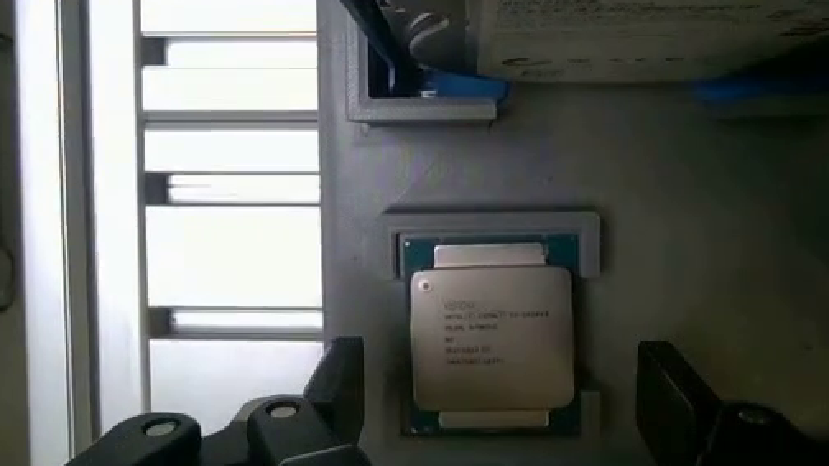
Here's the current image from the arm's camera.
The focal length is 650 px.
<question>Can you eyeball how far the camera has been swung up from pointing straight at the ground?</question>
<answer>11 degrees</answer>
